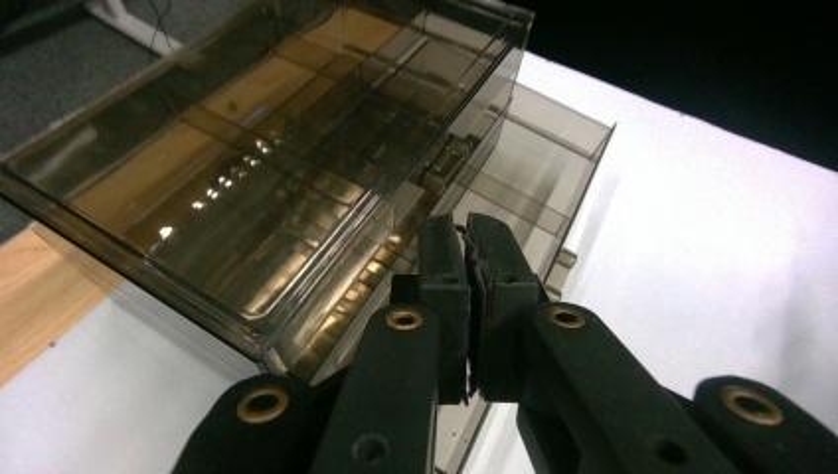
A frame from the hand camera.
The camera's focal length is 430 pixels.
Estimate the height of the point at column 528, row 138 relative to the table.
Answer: 2.4 cm
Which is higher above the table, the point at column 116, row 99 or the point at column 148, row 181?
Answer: the point at column 116, row 99
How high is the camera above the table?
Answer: 23.0 cm
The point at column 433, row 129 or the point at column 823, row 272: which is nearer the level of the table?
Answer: the point at column 823, row 272
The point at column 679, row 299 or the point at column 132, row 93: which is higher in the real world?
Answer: the point at column 132, row 93
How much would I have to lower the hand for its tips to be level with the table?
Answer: 13.2 cm
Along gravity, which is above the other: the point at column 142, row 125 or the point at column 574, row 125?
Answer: the point at column 142, row 125
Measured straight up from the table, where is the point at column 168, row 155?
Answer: 6.5 cm
